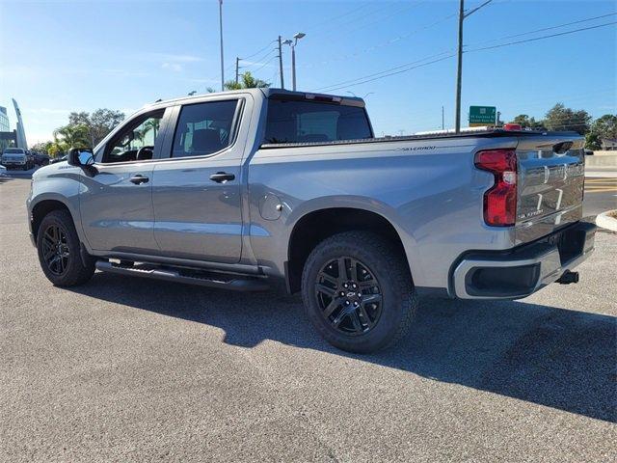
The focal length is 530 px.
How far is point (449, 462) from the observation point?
2.51 meters

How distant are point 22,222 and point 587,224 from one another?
11946 millimetres

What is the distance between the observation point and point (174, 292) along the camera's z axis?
18.6ft

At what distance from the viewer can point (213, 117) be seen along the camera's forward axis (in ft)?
15.3

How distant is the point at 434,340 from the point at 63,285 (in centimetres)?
413

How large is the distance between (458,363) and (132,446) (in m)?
2.14

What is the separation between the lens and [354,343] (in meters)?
3.79

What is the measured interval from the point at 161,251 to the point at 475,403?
10.1 ft

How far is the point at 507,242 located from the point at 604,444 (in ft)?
3.73

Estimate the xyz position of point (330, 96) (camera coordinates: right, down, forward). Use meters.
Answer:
(0.20, -1.26, 4.99)

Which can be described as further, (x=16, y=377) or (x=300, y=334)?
(x=300, y=334)

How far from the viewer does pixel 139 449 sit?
268 cm

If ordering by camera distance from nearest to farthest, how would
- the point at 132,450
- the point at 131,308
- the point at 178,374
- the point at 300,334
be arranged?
the point at 132,450 < the point at 178,374 < the point at 300,334 < the point at 131,308

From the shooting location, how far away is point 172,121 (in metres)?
4.90

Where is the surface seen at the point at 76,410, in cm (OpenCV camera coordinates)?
(-135, 104, 311)

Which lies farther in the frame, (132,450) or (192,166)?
(192,166)

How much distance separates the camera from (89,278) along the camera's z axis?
237 inches

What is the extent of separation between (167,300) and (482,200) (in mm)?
3460

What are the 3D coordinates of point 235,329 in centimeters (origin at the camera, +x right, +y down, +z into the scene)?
(-61, 82, 446)

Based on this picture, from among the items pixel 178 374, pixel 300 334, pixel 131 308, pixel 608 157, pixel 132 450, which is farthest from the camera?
pixel 608 157

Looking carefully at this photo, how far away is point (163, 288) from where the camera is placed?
19.2 feet

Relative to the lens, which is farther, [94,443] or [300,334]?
[300,334]

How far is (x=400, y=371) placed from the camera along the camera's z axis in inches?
139
